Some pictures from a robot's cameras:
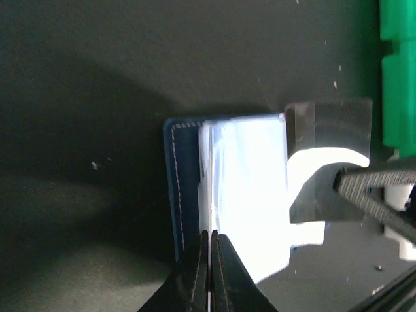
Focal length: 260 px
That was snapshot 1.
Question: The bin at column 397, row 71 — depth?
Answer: 27.0 centimetres

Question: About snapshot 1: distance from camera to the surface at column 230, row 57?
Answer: 14.4 centimetres

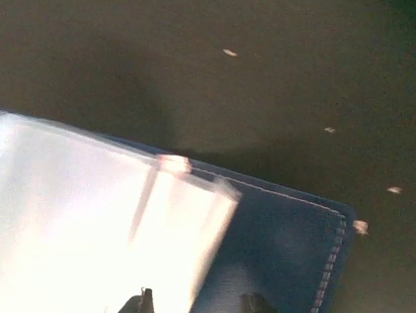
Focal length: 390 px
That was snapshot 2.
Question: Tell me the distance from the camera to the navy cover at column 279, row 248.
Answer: 14.4 centimetres

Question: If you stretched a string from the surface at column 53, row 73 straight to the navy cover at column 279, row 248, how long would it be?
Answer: 11.2 centimetres

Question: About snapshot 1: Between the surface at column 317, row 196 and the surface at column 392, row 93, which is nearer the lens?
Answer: The surface at column 317, row 196

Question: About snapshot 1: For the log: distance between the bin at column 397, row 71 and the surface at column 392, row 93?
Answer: 2.2 centimetres

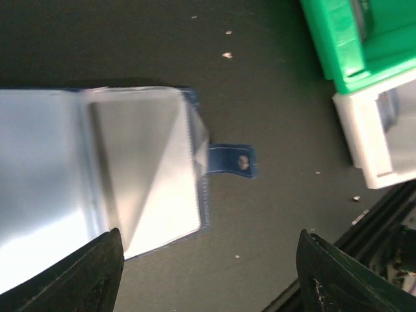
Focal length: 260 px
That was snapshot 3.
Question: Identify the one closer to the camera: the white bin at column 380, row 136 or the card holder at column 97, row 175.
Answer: The card holder

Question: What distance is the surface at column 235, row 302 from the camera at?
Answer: 21.0 centimetres

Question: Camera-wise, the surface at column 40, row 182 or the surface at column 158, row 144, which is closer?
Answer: The surface at column 40, row 182

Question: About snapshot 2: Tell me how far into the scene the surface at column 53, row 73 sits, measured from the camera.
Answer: 15.4 centimetres

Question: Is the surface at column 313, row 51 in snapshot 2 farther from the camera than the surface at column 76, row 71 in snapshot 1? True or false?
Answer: True

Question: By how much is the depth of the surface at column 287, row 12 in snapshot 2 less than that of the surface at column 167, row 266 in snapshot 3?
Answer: 2.4 centimetres

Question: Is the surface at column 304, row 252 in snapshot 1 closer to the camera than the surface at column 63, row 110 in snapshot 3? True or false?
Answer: False

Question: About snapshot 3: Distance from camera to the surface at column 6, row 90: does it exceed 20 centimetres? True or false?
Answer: False

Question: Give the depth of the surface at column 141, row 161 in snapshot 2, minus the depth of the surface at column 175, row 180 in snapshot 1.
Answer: 2.7 centimetres

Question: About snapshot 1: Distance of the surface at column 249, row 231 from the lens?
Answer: 13.7 centimetres

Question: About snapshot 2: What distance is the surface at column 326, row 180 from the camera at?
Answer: 14.5 centimetres

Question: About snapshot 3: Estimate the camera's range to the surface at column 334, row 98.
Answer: 28.1 centimetres

